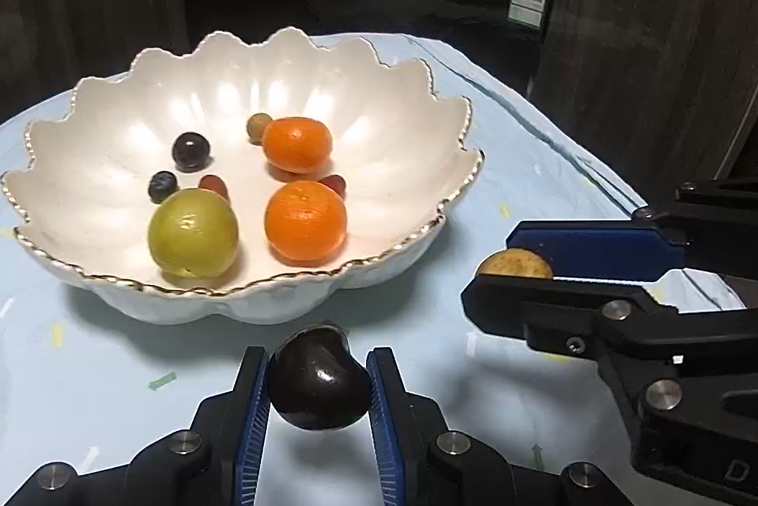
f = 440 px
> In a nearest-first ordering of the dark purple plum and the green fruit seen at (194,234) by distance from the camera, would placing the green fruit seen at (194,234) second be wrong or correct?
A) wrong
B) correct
B)
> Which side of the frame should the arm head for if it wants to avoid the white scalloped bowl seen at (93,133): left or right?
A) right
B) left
A)
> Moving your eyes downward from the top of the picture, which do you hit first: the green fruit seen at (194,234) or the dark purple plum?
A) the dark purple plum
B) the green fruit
B)
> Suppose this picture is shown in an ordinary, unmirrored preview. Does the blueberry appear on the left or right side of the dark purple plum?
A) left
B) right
A)
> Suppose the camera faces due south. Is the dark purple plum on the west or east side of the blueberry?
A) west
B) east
A)
